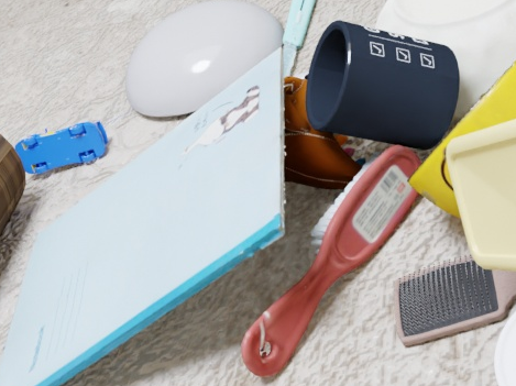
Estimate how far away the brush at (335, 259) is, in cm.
61.5
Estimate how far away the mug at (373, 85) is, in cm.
66.7
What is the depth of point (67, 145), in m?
0.84
